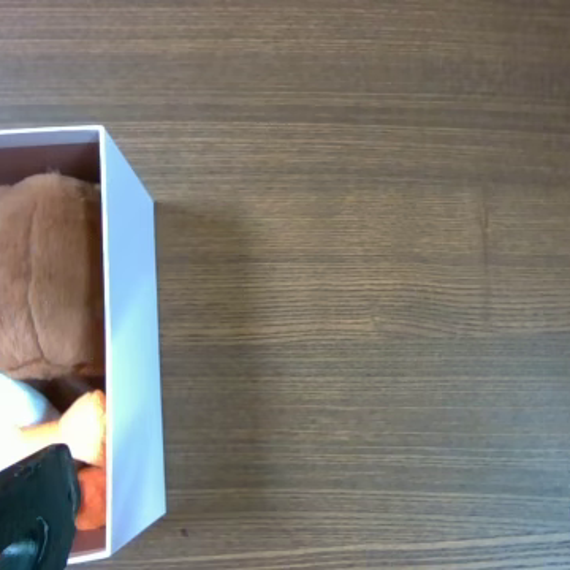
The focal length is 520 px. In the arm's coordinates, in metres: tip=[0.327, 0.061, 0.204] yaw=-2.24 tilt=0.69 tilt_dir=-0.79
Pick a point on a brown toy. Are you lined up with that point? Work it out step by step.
Brown toy: pixel (40, 338)
Where the gripper would land if lowered straight down: (301, 435)
Offset right in the image ≈ -0.122 m
Offset up in the image ≈ 0.044 m
Image right, in the arm's axes = (cos(yaw), sin(yaw)) = (cos(-2.24), sin(-2.24)) = (-0.620, -0.784)
Image up, in the arm's axes = (-sin(yaw), cos(yaw)) = (0.784, -0.620)
Move = offset right × image right + offset up × image up = -0.122 × (-0.620, -0.784) + 0.044 × (0.784, -0.620) = (0.110, 0.068) m
New position = tip + move = (0.327, 0.061) + (0.110, 0.068) = (0.437, 0.129) m
Length of the move = √(0.110² + 0.068²) = 0.129 m
Lined up (within 0.02 m)? 0.129 ≥ 0.02, so no
